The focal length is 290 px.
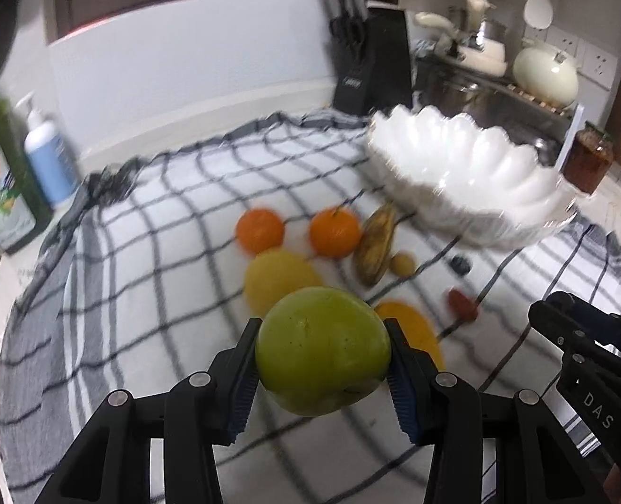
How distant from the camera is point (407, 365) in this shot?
0.08 metres

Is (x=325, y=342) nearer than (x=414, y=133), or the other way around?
(x=325, y=342)

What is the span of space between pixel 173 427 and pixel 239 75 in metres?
0.53

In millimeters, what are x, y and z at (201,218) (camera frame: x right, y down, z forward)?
(-119, -36, 301)

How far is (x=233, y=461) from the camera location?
0.14m

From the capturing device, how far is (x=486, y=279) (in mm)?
247

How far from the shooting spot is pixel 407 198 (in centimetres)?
27.2

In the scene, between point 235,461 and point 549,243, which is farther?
point 549,243

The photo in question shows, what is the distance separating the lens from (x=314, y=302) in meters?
0.10

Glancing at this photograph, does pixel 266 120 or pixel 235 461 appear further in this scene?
pixel 266 120

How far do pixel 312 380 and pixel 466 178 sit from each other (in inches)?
15.30

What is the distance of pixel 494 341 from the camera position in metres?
0.20

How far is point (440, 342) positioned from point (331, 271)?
11.1 centimetres

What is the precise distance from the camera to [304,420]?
16.6 cm

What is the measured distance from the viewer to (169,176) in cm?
35.5

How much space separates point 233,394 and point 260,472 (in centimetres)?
11.9

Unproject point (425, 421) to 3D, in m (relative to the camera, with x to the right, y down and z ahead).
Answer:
(0.029, 0.043, 0.060)

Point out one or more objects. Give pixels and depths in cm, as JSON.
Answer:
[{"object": "green apple", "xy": [321, 351], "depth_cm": 8.4}]
